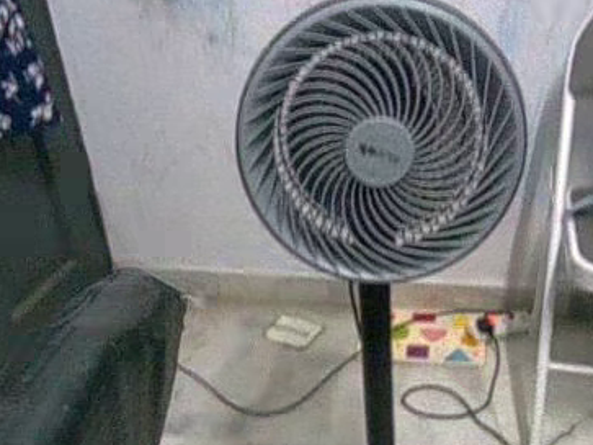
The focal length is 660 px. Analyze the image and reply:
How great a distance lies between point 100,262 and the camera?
1.584m

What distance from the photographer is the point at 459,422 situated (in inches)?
45.50

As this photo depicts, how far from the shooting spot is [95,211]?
1.570m

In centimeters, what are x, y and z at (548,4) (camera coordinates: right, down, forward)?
(45.2, -39.0, 119.5)

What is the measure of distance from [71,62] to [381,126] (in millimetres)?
1070

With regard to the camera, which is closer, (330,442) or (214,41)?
(330,442)

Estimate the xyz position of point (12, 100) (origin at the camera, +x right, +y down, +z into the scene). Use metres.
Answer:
(-0.484, -0.204, 1.197)

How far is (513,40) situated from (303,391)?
773 millimetres

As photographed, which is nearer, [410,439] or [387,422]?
[387,422]

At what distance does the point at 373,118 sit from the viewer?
0.579 metres

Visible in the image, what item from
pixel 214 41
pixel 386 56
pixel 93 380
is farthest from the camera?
pixel 214 41

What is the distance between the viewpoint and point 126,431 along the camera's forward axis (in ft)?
0.255

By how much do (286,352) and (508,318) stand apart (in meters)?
0.491

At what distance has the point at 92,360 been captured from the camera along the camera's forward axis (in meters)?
0.071

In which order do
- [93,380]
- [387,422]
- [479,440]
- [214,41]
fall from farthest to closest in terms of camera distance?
[214,41] → [479,440] → [387,422] → [93,380]

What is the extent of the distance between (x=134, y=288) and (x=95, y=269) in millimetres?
1540

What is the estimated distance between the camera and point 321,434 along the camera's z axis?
1.166m

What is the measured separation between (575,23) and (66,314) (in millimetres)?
1287

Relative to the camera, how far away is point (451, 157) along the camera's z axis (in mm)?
585

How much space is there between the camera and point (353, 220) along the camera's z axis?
615 mm

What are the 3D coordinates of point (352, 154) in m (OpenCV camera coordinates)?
(0.049, -0.058, 0.588)

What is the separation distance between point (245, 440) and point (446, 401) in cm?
37.8

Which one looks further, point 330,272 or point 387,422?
point 387,422
